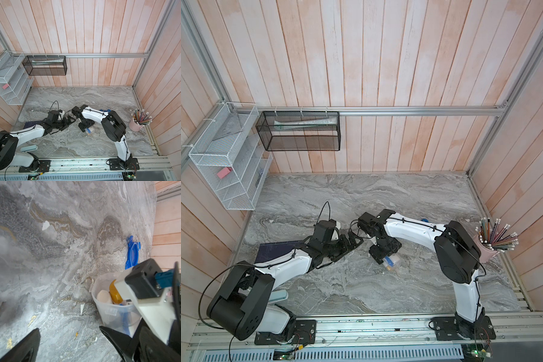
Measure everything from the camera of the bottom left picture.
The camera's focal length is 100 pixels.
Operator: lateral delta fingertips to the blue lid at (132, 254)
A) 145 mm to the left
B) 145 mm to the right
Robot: B
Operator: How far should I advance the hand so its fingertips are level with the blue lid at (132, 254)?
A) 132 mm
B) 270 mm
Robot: B
